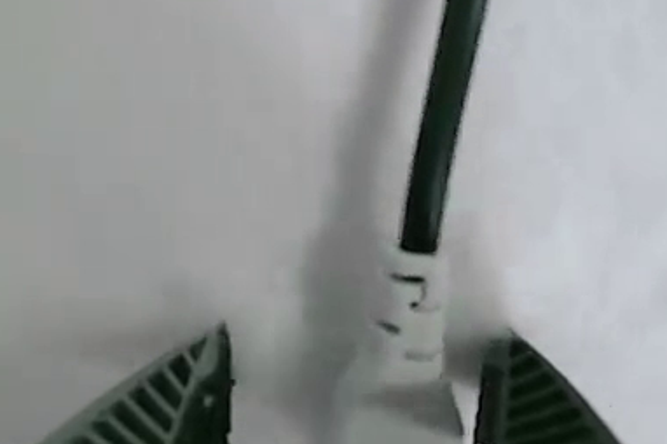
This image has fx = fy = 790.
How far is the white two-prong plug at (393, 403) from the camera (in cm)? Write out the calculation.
Real size ≈ 1.9 cm
Edges: (335, 401), (456, 406)
Apparent size = √((456 - 335)² + (406 - 401)²) = 121 px
Distance from the camera = focal length · real size / apparent size = 790 · 1.9 / 121 = 12.4 cm
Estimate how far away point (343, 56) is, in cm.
11.8
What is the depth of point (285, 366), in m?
0.139
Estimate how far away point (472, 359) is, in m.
0.134
